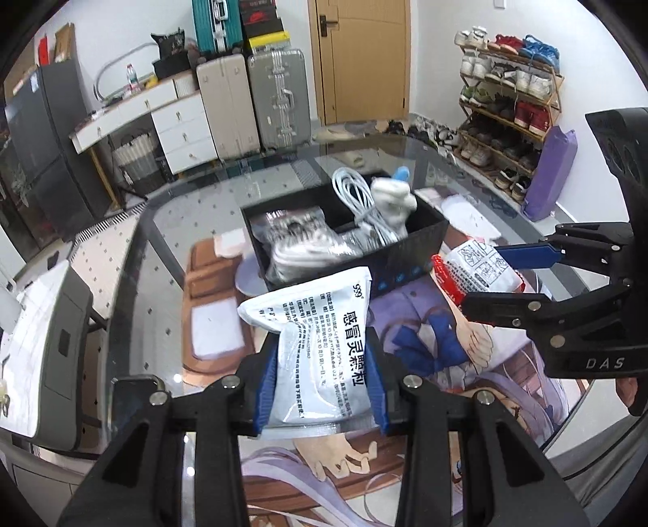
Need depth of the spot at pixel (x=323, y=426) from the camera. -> 9.4cm
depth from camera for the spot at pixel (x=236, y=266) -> 28.6cm
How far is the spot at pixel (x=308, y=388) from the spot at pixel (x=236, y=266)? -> 21.9cm
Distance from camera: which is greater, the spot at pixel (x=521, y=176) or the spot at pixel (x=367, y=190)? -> the spot at pixel (x=521, y=176)
